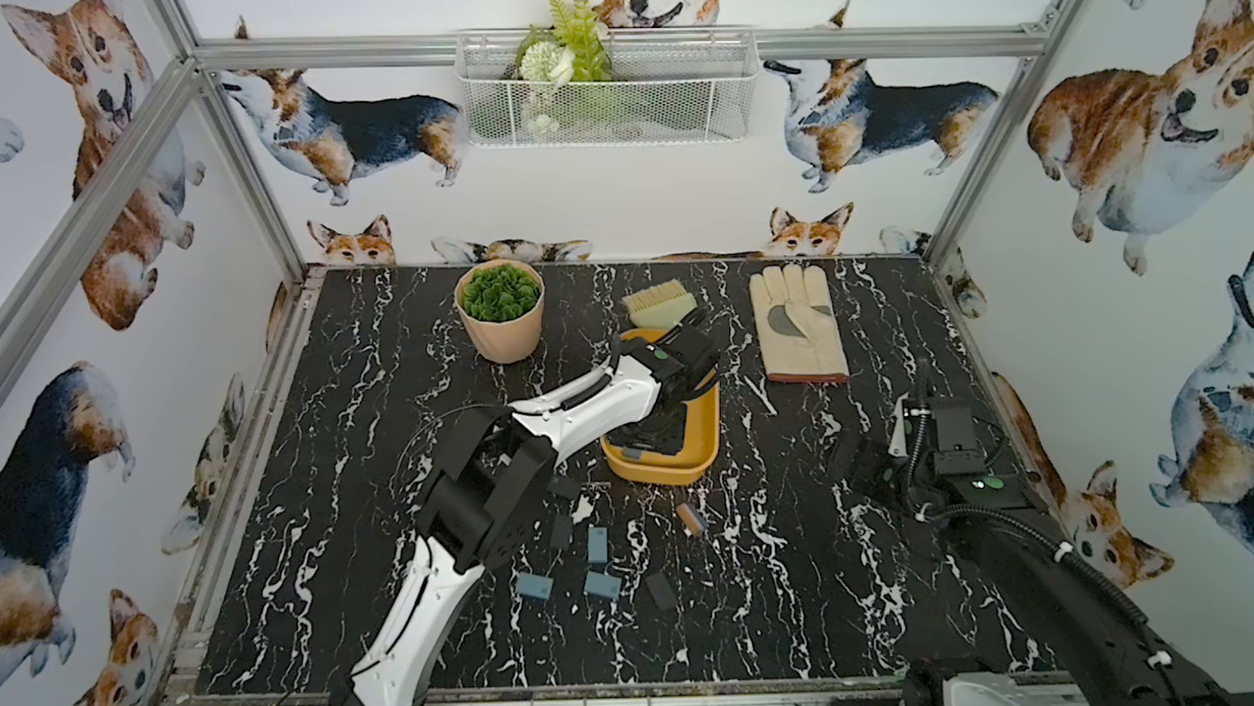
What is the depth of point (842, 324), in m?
1.148
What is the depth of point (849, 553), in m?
0.901
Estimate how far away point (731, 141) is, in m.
0.935
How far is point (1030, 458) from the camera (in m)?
1.035
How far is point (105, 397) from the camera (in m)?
0.766
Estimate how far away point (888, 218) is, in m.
1.226
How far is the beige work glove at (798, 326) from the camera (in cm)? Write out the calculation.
Physical size: about 12.9 cm
Opposite edges: (761, 333), (834, 319)
Apparent size = sqrt((834 - 761)^2 + (333 - 319)^2) = 74 px
Focal length: about 680 px
Distance = focal length * physical size / apparent size = 680 * 12.9 / 74 = 118.5 cm
